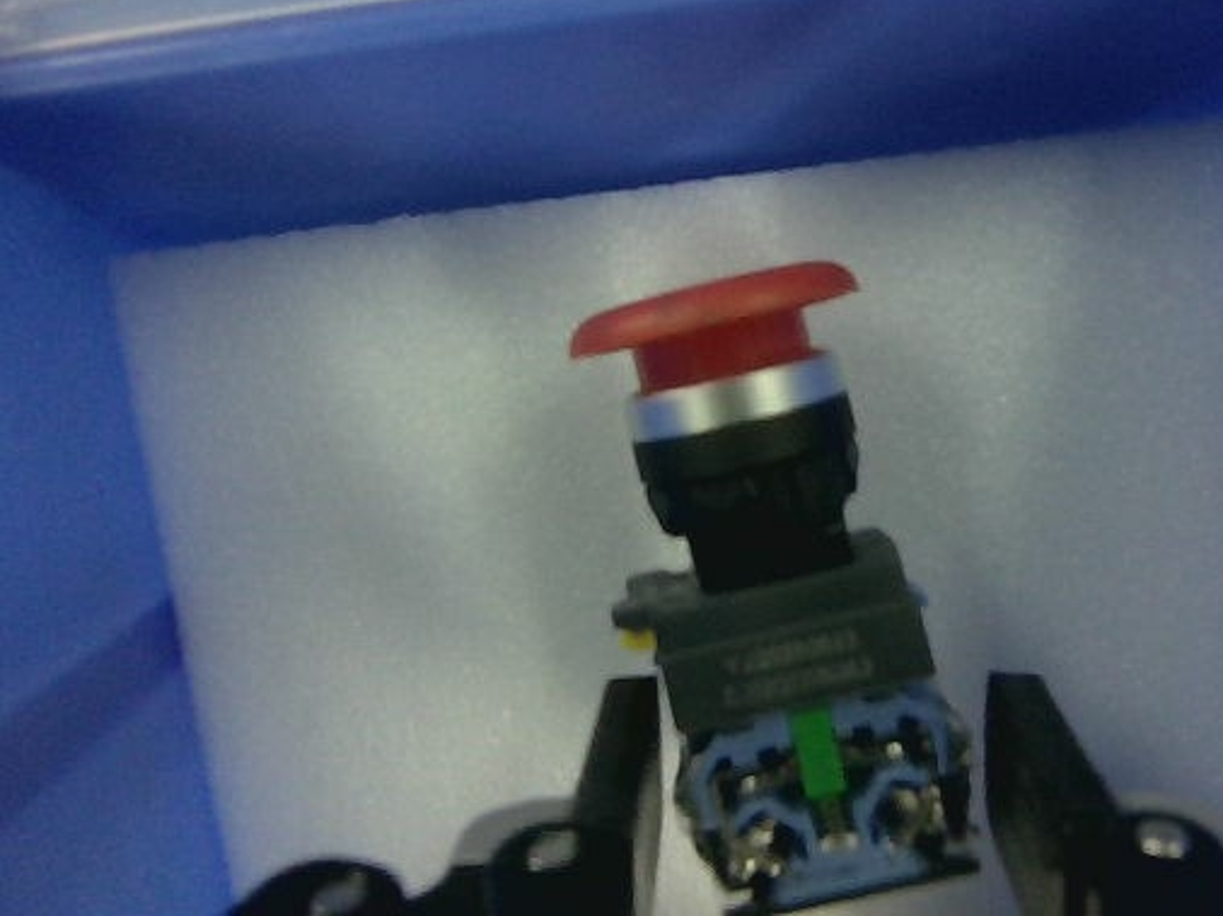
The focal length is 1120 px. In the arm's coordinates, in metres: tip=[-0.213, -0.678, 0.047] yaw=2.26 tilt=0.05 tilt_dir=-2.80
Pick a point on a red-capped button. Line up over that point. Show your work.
Red-capped button: at (750, 484)
Going straight down, the gripper lands at: (822, 740)
Gap right in the image ≈ -0.010 m
Gap up in the image ≈ 0.040 m
Image right, in the arm's axes = (cos(yaw), sin(yaw)) = (cos(2.26), sin(2.26)) = (-0.636, 0.772)
Image up, in the arm's axes = (-sin(yaw), cos(yaw)) = (-0.772, -0.636)
Move = gap right · image right + gap up · image up = -0.010 · (-0.636, 0.772) + 0.040 · (-0.772, -0.636) = (-0.025, -0.033) m
Target = tip + move = (-0.213, -0.678) + (-0.025, -0.033) = (-0.238, -0.711) m
Distance to move = √((-0.025)² + (-0.033)²) = 0.041 m
Lined up to begin with (within 0.02 m)? 0.041 ≥ 0.02, so no
